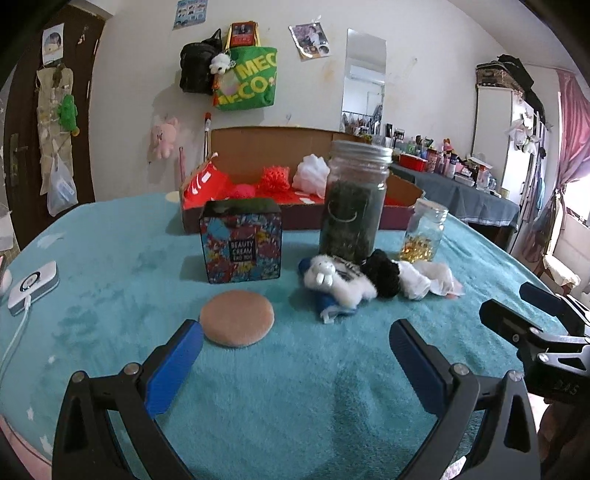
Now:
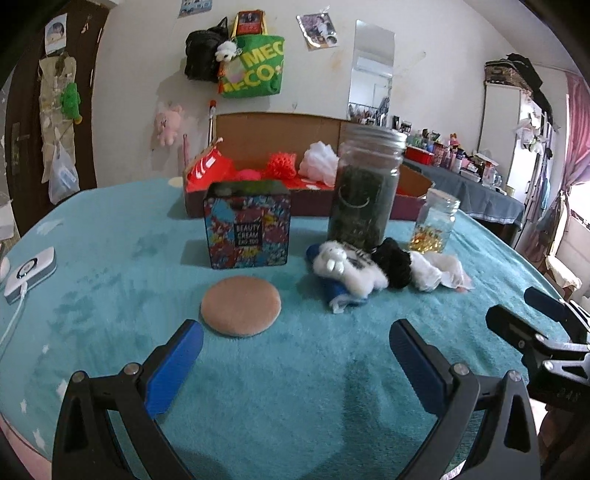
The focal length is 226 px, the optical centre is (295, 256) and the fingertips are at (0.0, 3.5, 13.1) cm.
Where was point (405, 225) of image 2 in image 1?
[396, 234]
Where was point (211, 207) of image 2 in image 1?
[206, 226]
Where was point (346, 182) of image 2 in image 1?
[334, 198]
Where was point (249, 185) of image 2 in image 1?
[241, 203]
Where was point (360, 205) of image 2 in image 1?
[348, 219]
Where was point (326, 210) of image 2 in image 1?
[317, 223]
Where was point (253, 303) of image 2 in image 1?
[248, 315]
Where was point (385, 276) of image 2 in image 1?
[373, 287]
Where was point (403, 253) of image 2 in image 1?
[391, 264]
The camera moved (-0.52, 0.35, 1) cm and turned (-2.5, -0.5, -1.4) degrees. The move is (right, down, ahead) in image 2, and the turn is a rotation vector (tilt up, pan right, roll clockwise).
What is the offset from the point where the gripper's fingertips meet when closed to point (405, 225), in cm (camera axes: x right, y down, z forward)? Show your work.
Match in image 1: (396, 234)
Lens distortion: small
Without the rotation = (396, 234) rotated by (2.5, 0.5, 1.4) degrees = (400, 226)
Disparity in x = 400 − 405 = -5 px, too small to triangulate
Depth by eye ≈ 31.0 cm
Right of the camera ≈ 16.5 cm
Down from the camera ≈ -4.7 cm
Offset = (right, down, depth) − fingertips = (16.5, -4.7, 31.0) − (0.0, 3.5, 13.1) = (16.5, -8.2, 17.9) cm
Between the fingers? no
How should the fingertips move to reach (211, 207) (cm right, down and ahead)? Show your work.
Match in image 1: (206, 226)
Lens distortion: small
Without the rotation = (206, 226) rotated by (2.5, 0.5, 1.4) degrees = (209, 214)
Disparity in y = 214 − 207 = 7 px, too small to triangulate
Depth by eye ≈ 15.7 cm
Right of the camera ≈ -6.3 cm
Down from the camera ≈ -3.6 cm
Offset = (right, down, depth) − fingertips = (-6.3, -3.6, 15.7) − (0.0, 3.5, 13.1) = (-6.3, -7.1, 2.6) cm
Between the fingers? no
